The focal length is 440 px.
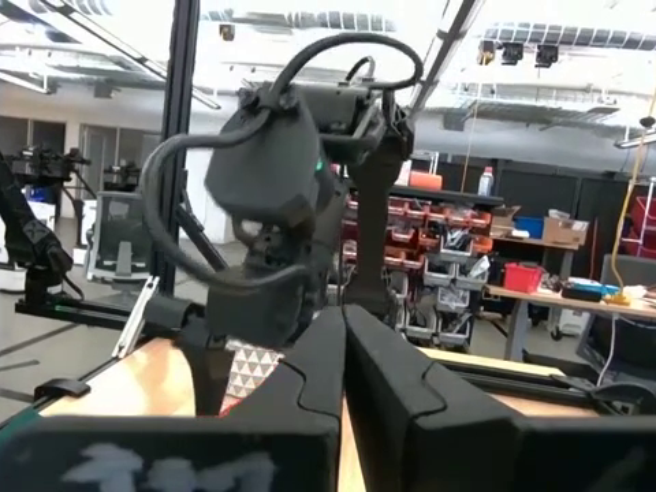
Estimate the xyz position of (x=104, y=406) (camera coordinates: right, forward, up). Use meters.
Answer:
(-0.263, 0.501, -0.190)

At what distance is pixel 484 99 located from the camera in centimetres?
454.7

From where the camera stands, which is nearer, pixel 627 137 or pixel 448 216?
pixel 448 216

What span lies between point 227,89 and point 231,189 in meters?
4.527

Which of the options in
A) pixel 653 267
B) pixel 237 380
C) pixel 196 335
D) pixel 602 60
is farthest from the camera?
pixel 602 60

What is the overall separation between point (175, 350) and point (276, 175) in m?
0.561

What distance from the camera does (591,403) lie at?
2.302 ft

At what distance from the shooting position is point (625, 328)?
2.524 metres

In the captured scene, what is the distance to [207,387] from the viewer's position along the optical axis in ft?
0.992

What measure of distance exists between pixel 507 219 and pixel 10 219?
3587mm

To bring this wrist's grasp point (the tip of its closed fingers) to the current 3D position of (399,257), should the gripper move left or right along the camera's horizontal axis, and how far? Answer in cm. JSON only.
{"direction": "right", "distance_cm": 37.3}

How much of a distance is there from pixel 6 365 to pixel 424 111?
13.714ft

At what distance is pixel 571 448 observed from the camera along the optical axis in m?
0.036

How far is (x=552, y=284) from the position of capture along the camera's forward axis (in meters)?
2.534

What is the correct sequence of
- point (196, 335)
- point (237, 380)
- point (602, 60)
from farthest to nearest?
point (602, 60) > point (237, 380) > point (196, 335)

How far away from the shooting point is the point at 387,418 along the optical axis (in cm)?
7.0

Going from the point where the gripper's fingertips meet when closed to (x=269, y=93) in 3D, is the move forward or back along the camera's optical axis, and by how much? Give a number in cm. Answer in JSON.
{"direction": "forward", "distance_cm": 13.3}

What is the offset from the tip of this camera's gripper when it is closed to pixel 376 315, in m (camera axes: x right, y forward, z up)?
(0.071, 0.587, -0.088)

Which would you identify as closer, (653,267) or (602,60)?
(653,267)

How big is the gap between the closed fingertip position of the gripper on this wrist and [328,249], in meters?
0.200

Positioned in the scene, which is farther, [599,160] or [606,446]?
[599,160]

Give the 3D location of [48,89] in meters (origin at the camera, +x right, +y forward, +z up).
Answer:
(-2.934, 4.441, 1.644)

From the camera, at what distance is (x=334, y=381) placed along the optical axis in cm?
6.7

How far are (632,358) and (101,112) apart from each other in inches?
191.23

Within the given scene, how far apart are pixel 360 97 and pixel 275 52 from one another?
4.428m

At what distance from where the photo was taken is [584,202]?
13.529ft

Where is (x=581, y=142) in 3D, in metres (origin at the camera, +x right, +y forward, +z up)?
(2.503, 4.548, 1.021)
